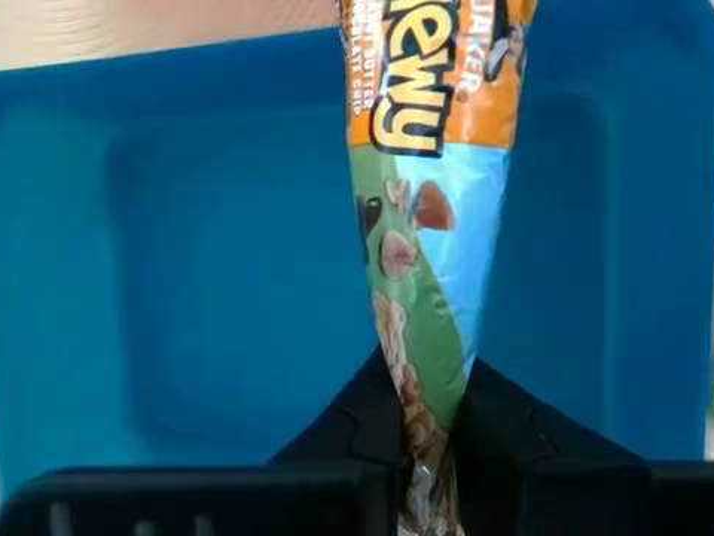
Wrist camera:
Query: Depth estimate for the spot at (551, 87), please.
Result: Approximately 18.0 cm
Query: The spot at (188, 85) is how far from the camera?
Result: Approximately 19.4 cm
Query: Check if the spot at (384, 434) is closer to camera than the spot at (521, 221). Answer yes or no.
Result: Yes
